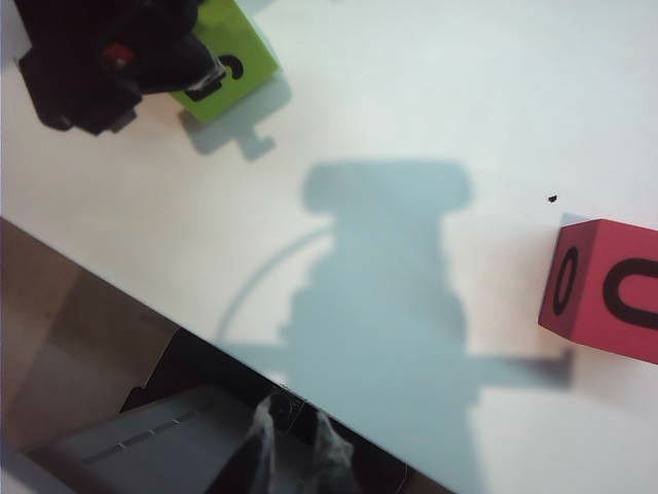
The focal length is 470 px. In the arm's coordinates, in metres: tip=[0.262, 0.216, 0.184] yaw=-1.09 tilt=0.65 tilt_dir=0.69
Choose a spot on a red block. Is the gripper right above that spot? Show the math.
Red block: at (599, 304)
Where the gripper would land: (367, 341)
Gap right in the picture ~ 0.095 m
Gap up in the picture ~ 0.025 m
Picture right, in the arm's axes = (cos(yaw), sin(yaw)) = (cos(-1.09), sin(-1.09)) = (0.462, -0.887)
Picture up, in the arm's axes = (-sin(yaw), cos(yaw)) = (0.887, 0.462)
Move = gap right * picture right + gap up * picture up = 0.095 * (0.462, -0.887) + 0.025 * (0.887, 0.462) = (0.066, -0.073) m
New position = tip + move = (0.262, 0.216) + (0.066, -0.073) = (0.328, 0.143) m
Length of the move = sqrt(0.066**2 + (-0.073)**2) = 0.098 m
Lined up (within 0.02 m)? 0.098 >= 0.02, so no
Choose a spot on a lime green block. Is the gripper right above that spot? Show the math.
Lime green block: at (222, 28)
Where the gripper would land: (367, 341)
Gap right in the picture ~ -0.062 m
Gap up in the picture ~ 0.145 m
Picture right, in the arm's axes = (cos(yaw), sin(yaw)) = (cos(-1.09), sin(-1.09)) = (0.462, -0.887)
Picture up, in the arm's axes = (-sin(yaw), cos(yaw)) = (0.887, 0.462)
Move = gap right * picture right + gap up * picture up = -0.062 * (0.462, -0.887) + 0.145 * (0.887, 0.462) = (0.100, 0.122) m
New position = tip + move = (0.262, 0.216) + (0.100, 0.122) = (0.362, 0.338) m
Length of the move = sqrt(0.100**2 + 0.122**2) = 0.158 m
Lined up (within 0.02 m)? 0.158 >= 0.02, so no
